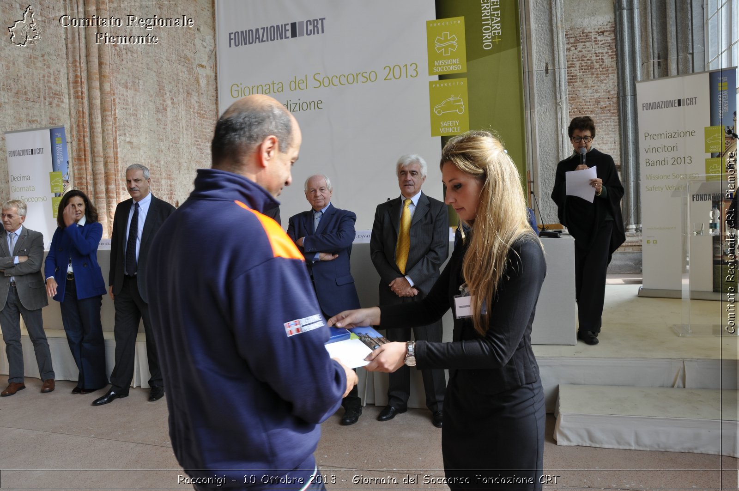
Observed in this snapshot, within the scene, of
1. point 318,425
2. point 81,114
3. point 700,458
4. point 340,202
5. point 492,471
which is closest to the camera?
point 318,425

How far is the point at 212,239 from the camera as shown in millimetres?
1027

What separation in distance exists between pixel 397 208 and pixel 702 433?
7.92 ft

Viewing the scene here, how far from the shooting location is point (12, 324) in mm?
4984

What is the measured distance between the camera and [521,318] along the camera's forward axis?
1428 mm

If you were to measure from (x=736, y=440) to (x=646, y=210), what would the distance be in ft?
13.7

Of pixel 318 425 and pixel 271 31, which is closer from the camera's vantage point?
pixel 318 425

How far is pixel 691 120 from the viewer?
618 cm

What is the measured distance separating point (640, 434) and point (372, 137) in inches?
137

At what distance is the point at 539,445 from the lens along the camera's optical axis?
4.98 feet

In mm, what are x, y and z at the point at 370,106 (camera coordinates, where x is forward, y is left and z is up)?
(5273, -12, 1394)

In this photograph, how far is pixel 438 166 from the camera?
201 inches

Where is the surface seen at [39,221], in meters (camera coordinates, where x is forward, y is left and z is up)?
(7.24, 4.56, 0.33)

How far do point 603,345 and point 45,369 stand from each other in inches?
198

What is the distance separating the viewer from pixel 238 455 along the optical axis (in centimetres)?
108

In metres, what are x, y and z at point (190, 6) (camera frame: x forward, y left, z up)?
(11.40, 3.88, 5.19)

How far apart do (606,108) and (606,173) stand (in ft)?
29.2

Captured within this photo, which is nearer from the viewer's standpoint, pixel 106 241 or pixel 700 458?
pixel 700 458

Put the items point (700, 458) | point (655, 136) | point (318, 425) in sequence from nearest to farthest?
point (318, 425), point (700, 458), point (655, 136)

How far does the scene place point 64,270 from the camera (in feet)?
15.8

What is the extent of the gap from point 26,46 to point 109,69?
111 centimetres

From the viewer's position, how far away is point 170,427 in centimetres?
124

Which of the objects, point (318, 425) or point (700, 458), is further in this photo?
point (700, 458)
